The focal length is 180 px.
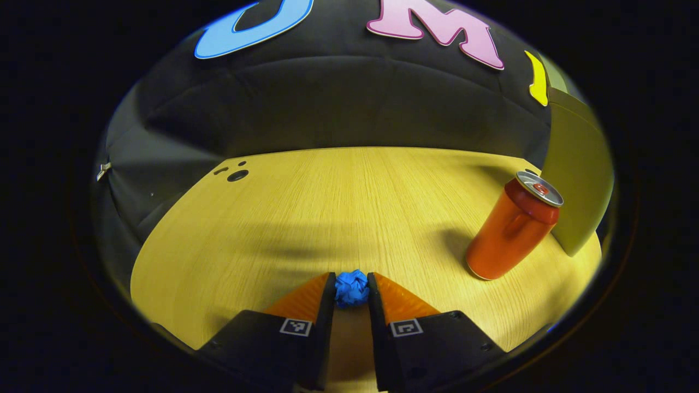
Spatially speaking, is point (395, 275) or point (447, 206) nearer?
point (395, 275)

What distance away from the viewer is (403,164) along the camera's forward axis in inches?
13.77

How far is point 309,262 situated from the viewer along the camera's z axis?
166 mm

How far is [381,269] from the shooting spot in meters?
0.159

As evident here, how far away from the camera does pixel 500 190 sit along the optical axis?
274 millimetres

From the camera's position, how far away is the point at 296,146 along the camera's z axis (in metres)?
0.394

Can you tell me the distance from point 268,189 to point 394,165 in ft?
0.803

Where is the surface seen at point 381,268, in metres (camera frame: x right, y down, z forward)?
(0.031, 0.076, 0.161)

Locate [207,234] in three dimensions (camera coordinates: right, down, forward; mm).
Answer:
(-207, 55, 186)

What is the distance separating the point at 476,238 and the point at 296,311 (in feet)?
0.599

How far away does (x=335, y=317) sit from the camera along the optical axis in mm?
114

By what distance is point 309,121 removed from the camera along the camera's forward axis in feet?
1.113

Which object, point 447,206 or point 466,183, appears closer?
point 447,206

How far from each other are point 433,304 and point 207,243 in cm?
28.1

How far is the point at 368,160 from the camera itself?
0.361 m

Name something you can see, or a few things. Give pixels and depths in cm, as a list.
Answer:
- crumpled paper (352, 287): 12.2 cm
- desktop (338, 208): 23.7 cm

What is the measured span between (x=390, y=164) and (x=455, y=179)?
14.1 cm

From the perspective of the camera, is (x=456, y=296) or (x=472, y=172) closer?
(x=456, y=296)
